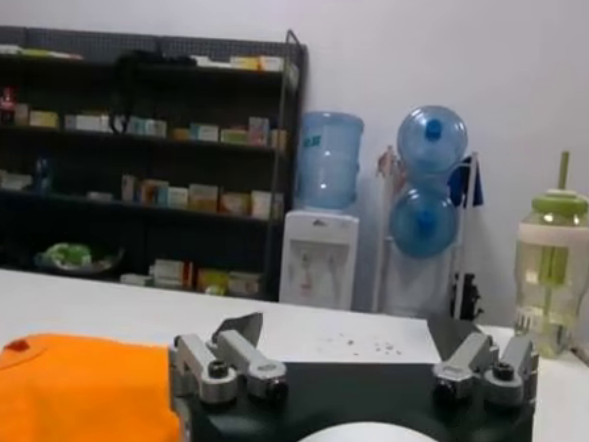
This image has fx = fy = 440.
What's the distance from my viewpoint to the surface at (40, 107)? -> 2283 millimetres
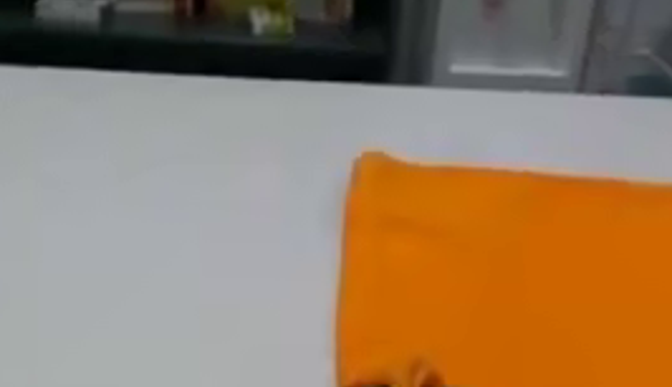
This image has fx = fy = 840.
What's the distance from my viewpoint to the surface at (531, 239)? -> 422 millimetres
